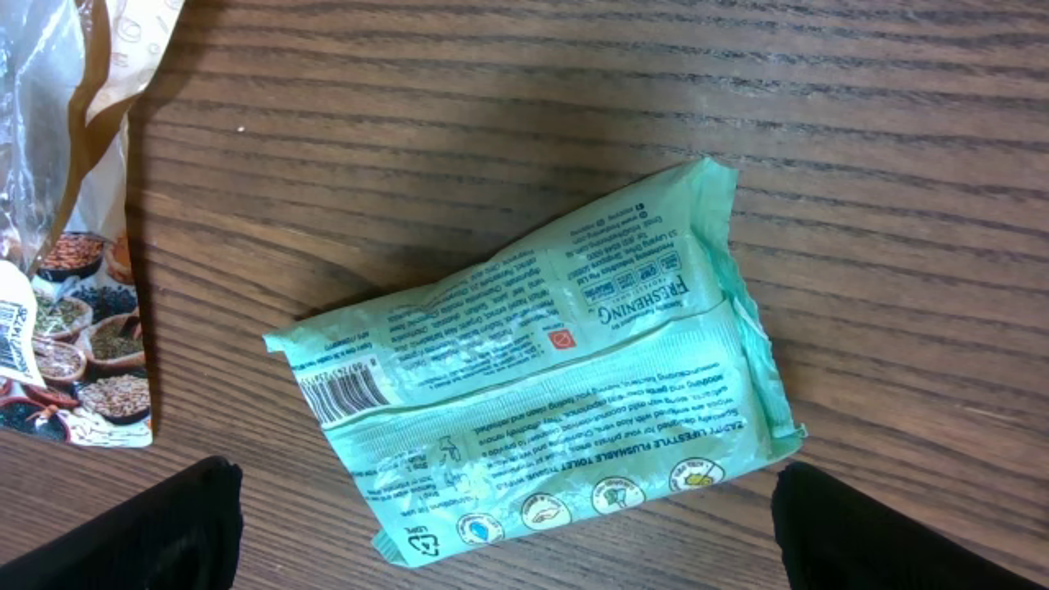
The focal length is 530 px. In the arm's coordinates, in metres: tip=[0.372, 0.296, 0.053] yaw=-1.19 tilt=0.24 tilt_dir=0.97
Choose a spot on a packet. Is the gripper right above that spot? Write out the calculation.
Packet: pixel (541, 392)
Spot straight below the gripper: (538, 406)
Error right in the image: about 0.001 m
Error up in the image: about 0.004 m
Image right, in the arm's axes = (cos(yaw), sin(yaw)) = (cos(-1.19), sin(-1.19)) = (0.372, -0.928)
Image up, in the arm's axes = (-sin(yaw), cos(yaw)) = (0.928, 0.372)
Move = error right * image right + error up * image up = 0.001 * (0.372, -0.928) + 0.004 * (0.928, 0.372) = (0.004, 0.001) m
Goal = tip + move = (0.372, 0.296) + (0.004, 0.001) = (0.376, 0.297) m
Distance to move = sqrt(0.004^2 + 0.001^2) = 0.004 m
Lined up (within 0.02 m)? 0.004 < 0.02, so yes
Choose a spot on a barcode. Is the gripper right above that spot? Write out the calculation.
Barcode: pixel (340, 390)
Spot straight below the gripper: (538, 406)
Error right in the image: about -0.051 m
Error up in the image: about 0.000 m
Image right, in the arm's axes = (cos(yaw), sin(yaw)) = (cos(-1.19), sin(-1.19)) = (0.372, -0.928)
Image up, in the arm's axes = (-sin(yaw), cos(yaw)) = (0.928, 0.372)
Move = error right * image right + error up * image up = -0.051 * (0.372, -0.928) + 0.000 * (0.928, 0.372) = (-0.019, 0.047) m
Goal = tip + move = (0.372, 0.296) + (-0.019, 0.047) = (0.353, 0.343) m
Distance to move = sqrt((-0.019)^2 + 0.047^2) = 0.051 m
Lined up (within 0.02 m)? 0.051 >= 0.02, so no
